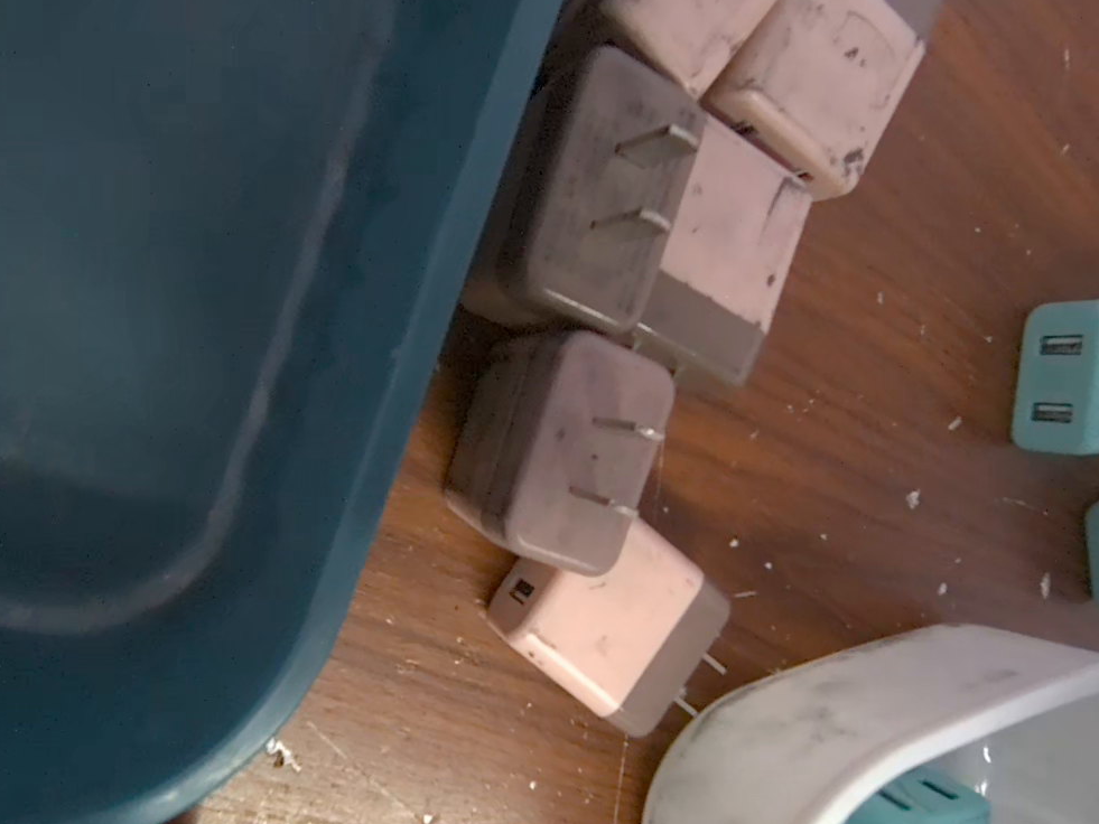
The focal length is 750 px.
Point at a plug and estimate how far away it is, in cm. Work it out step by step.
Position in the image: (566, 424)
Edge pixels: (518, 553), (598, 336)
Apparent size = √((598 - 518)² + (553 - 336)²) = 231 px
Real size ≈ 4.1 cm
Distance from the camera = focal length · real size / apparent size = 750 · 4.1 / 231 = 13.3 cm
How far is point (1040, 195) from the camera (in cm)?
22.4
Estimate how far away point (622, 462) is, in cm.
14.6
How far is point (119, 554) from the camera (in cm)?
16.1
